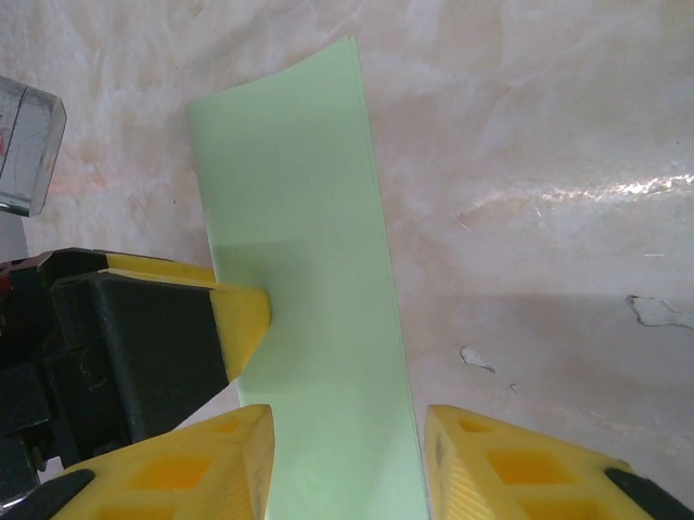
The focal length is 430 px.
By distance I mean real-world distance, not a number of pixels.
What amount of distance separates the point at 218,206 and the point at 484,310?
0.485ft

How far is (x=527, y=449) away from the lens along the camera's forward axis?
71 millimetres

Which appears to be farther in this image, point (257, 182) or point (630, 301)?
point (257, 182)

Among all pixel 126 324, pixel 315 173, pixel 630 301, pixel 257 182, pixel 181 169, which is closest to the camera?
pixel 630 301

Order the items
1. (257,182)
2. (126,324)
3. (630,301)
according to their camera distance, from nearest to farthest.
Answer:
1. (630,301)
2. (126,324)
3. (257,182)

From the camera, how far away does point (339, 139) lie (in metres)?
0.16

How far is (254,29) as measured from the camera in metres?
0.18

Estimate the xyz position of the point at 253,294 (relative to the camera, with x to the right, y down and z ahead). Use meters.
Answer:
(-0.039, 0.012, 0.176)

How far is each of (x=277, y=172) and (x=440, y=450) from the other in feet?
0.45

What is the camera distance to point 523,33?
0.11 m

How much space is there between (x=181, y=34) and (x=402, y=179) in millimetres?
156

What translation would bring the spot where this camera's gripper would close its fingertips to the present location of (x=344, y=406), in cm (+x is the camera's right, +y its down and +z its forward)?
(-0.2, 2.5, 8.9)

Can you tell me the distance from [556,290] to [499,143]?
4.4cm

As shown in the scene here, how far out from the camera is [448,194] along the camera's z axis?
0.433 feet

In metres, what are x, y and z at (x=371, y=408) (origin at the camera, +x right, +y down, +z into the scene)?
(0.010, 0.058, 0.171)

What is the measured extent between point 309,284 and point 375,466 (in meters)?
0.08

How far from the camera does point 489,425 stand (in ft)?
0.26

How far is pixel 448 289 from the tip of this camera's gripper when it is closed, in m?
0.06

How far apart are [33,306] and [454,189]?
146 mm

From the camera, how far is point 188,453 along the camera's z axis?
70 mm

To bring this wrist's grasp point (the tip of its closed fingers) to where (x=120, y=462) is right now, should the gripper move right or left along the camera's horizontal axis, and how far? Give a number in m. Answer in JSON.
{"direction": "left", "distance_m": 0.036}

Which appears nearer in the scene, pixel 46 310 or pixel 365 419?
pixel 46 310

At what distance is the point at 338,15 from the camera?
0.15 meters

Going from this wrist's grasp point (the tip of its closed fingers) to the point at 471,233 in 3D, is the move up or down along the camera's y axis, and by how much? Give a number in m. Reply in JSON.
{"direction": "up", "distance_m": 0.045}

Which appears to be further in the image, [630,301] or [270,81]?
[270,81]

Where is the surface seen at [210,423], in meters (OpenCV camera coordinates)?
(-0.026, 0.030, 0.081)

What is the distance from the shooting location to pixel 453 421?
0.08m
